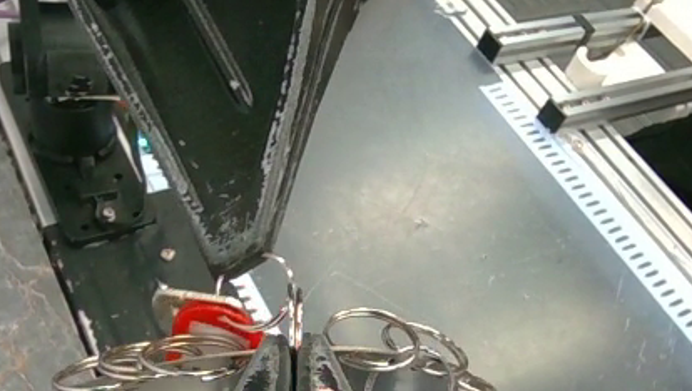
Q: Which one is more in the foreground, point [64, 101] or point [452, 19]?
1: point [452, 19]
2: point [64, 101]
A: 2
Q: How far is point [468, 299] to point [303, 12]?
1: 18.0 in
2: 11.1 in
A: 1
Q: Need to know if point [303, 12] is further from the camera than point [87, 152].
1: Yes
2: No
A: 2
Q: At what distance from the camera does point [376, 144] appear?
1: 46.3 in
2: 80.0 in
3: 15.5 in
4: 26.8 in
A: 4
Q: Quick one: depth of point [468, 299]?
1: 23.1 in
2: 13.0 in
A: 1
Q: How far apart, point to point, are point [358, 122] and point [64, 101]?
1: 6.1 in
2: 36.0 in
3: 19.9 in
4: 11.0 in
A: 4
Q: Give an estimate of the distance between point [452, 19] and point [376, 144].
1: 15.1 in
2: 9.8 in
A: 2
